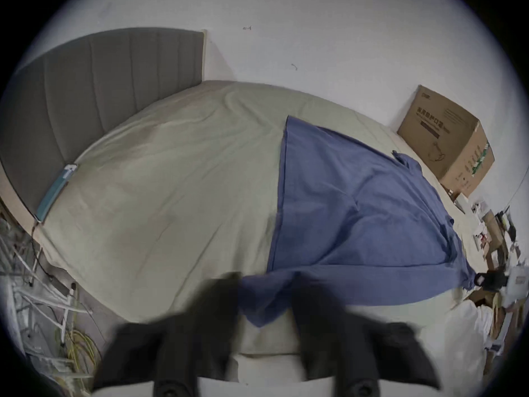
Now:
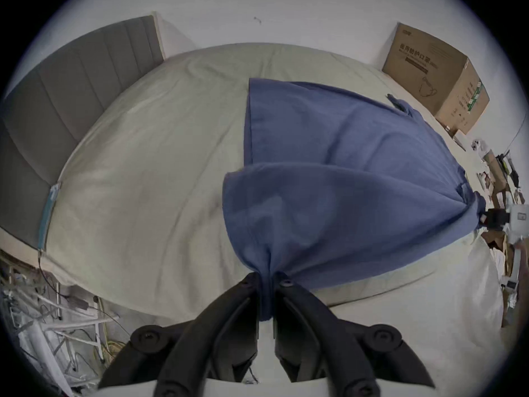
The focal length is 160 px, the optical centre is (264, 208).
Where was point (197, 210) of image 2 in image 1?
[224, 245]
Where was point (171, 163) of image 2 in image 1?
[202, 193]
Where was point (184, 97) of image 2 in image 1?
[219, 129]
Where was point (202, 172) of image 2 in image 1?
[232, 211]
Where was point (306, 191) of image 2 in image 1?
[320, 246]
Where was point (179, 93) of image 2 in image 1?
[215, 123]
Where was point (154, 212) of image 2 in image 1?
[179, 236]
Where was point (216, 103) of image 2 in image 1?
[249, 146]
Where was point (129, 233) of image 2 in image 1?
[148, 248]
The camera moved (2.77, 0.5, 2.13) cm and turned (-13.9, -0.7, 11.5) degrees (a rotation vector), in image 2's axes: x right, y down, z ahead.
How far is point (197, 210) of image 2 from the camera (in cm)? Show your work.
In image 1: (224, 245)
Lens distortion: small
Without the rotation = (224, 245) rotated by (13.9, 0.7, -11.5) degrees = (231, 212)
Shift in x = 231 − 197 = 34 px
Pixels from centre = 231 − 264 = -33 px
Depth = (focal length × move right − pixels from centre × move ahead) ÷ shift = (160 × 2.77 − (-33) × 2.13) ÷ 34 = (443.2 − (-70.29)) ÷ 34 = 513.49 ÷ 34 = 15.1 cm
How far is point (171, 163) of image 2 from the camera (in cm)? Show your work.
In image 1: (202, 193)
Lens distortion: too large to triangulate
Estimated depth ≈ 16.6 cm
